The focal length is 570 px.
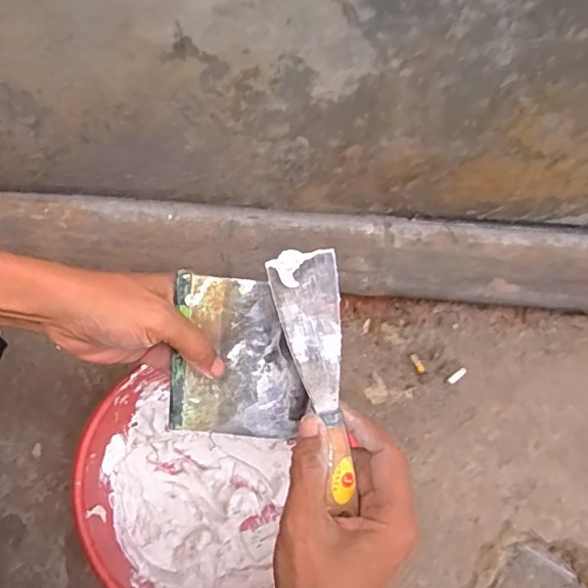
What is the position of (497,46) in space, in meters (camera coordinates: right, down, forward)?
(0.143, -0.177, 0.468)

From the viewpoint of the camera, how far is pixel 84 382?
605 mm

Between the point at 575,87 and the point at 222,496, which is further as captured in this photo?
the point at 222,496

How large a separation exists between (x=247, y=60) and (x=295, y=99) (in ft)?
0.186

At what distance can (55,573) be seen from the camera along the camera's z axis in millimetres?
519

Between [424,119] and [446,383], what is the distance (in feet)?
0.967

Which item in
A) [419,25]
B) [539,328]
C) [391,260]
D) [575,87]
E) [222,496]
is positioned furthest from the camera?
[539,328]

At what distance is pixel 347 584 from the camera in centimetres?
28.4

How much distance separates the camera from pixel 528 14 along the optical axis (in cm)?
44.4

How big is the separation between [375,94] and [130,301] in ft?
1.004

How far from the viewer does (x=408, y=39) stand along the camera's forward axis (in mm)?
458

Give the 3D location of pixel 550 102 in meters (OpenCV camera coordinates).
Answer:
(0.203, -0.152, 0.526)

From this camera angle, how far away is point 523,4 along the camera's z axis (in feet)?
1.434

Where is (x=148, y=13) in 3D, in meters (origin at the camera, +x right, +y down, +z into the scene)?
(-0.108, -0.201, 0.424)

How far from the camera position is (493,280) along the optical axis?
657 mm

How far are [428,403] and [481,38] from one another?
37.0 centimetres

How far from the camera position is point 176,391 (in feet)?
1.172

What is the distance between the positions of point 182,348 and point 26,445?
35.8cm

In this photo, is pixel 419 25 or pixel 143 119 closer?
pixel 419 25

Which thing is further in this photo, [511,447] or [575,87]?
[511,447]

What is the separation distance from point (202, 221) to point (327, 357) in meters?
0.322

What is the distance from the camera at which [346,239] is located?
2.081 ft

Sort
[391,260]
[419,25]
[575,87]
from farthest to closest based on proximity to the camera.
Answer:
[391,260]
[575,87]
[419,25]
